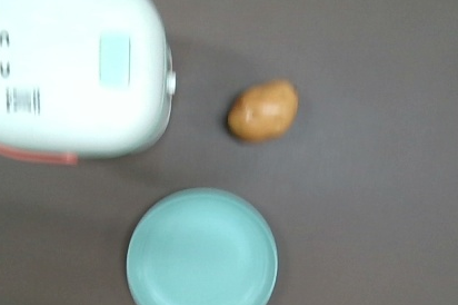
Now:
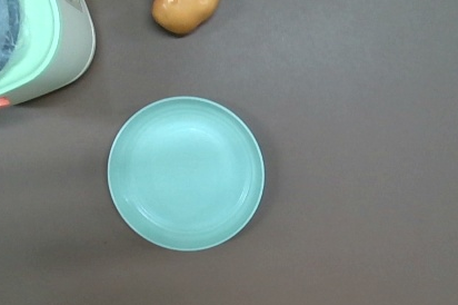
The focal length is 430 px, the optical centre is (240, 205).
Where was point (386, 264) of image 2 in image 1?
out of view
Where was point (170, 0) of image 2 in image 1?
[249, 113]
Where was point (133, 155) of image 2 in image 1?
[163, 231]
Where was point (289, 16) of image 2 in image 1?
[340, 157]
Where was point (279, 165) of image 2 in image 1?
[290, 281]
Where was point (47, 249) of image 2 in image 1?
[43, 292]
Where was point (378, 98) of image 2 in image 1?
[394, 250]
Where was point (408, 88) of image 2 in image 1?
[421, 250]
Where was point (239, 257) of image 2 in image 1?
out of view
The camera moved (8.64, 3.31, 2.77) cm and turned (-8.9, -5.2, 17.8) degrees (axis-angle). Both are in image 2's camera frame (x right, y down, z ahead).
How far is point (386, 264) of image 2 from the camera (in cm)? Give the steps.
Same point in image 1: out of view, so can't triangulate
Depth by eye ≈ 60.5 cm
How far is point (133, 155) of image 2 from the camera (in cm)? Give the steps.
Same point in image 1: (163, 231)
Lens distortion: small
With the camera's turn undone = (163, 231) rotated by (8.9, 5.2, -17.8) degrees = (203, 181)
Shift in x = 203 − 133 = 70 px
Pixels from centre = 203 − 240 = -37 px
Depth = (focal length × move right − pixels from centre × move ahead) / shift = (430 × 8.64 − (-37) × 2.77) / 70 = (3715.2 − (-102.49)) / 70 = 3817.69 / 70 = 54.5 cm
